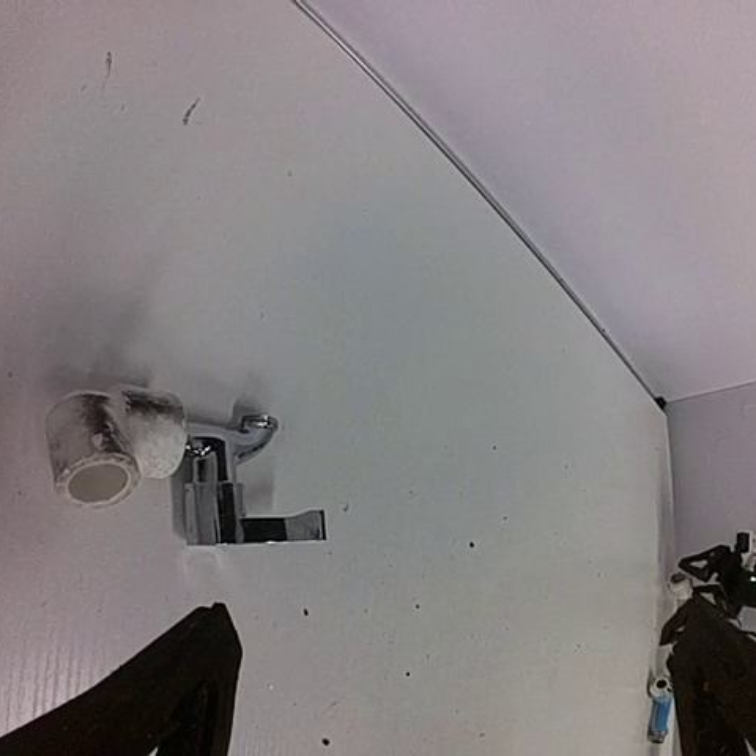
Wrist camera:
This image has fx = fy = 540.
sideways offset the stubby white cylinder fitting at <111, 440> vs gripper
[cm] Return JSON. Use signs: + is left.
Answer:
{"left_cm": 12.4}
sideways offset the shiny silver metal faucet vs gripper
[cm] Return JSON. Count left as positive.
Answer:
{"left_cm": 11.3}
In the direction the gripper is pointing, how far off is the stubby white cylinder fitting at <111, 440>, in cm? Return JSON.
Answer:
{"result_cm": 7.2}
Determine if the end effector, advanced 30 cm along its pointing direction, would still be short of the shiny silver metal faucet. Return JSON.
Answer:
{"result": false}
